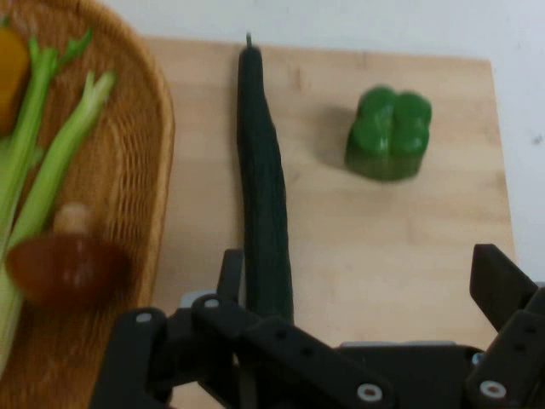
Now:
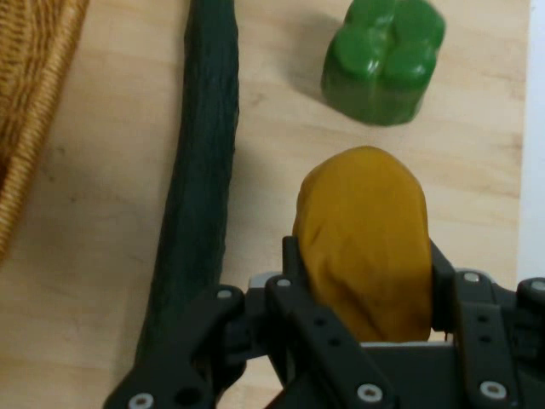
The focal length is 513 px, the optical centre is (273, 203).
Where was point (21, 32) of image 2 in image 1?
[117, 154]
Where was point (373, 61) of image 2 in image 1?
[383, 142]
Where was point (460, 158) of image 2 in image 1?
[458, 198]
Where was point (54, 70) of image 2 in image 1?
[164, 182]
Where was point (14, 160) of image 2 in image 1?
[148, 249]
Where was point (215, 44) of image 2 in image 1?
[262, 142]
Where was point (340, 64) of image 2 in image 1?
[359, 148]
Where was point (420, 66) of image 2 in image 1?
[418, 139]
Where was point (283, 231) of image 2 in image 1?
[333, 274]
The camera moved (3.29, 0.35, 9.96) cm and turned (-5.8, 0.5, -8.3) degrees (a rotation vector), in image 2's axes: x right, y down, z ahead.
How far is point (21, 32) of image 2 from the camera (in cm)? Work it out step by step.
In image 1: (117, 154)
Lens distortion: small
Corrected for the turn = (117, 154) rotated by (5.8, -0.5, 8.3) degrees = (122, 78)
Shift in x = 122 - 21 = 101 px
Pixels from centre = 122 - 273 = -151 px
Depth = (focal length · move right - pixels from centre · move ahead) / shift = (513 · 3.29 - (-151) · 9.96) / 101 = (1687.77 - (-1503.96)) / 101 = 3191.73 / 101 = 31.6 cm
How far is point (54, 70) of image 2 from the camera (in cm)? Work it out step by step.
In image 1: (164, 182)
Lens distortion: small
Corrected for the turn = (164, 182) rotated by (5.8, -0.5, 8.3) degrees = (166, 114)
Shift in x = 166 - 54 = 112 px
Pixels from centre = 166 - 273 = -107 px
Depth = (focal length · move right - pixels from centre · move ahead) / shift = (513 · 3.29 - (-107) · 9.96) / 112 = (1687.77 - (-1065.72)) / 112 = 2753.49 / 112 = 24.6 cm
